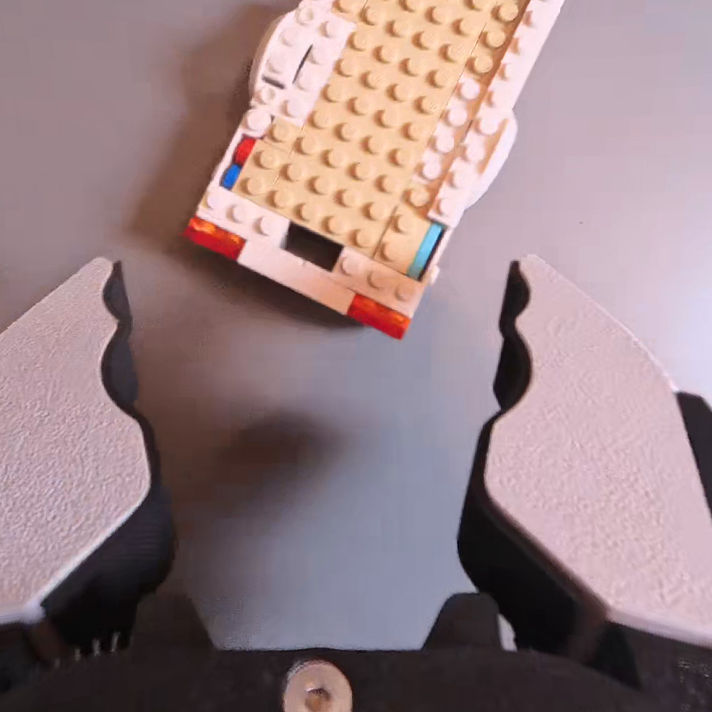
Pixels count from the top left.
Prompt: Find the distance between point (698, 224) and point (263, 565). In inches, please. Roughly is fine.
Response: 6 inches

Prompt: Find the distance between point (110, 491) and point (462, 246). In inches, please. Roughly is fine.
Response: 5 inches

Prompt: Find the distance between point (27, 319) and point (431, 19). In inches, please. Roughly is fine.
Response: 5 inches

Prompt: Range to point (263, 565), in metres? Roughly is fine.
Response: 0.17 metres

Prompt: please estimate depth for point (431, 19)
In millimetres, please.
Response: 152 millimetres

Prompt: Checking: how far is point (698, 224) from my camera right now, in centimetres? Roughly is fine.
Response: 18 centimetres

